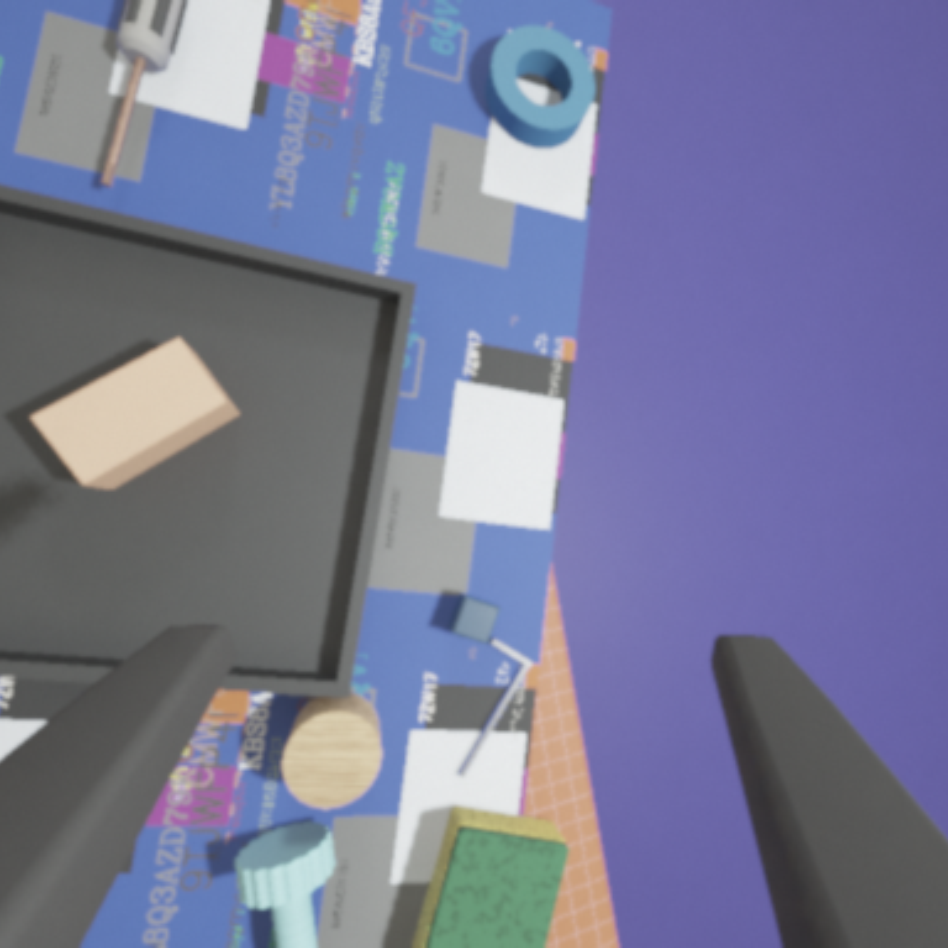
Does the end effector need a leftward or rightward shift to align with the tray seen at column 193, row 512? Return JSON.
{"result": "left"}
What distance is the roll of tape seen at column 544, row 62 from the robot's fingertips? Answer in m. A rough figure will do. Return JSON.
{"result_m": 0.37}
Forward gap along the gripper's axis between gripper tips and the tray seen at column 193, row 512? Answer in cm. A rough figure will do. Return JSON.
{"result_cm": 18}
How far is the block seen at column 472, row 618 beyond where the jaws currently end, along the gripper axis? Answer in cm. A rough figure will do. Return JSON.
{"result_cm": 17}
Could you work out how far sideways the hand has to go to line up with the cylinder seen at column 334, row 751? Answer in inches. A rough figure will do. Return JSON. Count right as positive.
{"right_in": -3}
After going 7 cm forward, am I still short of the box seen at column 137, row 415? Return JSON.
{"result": true}
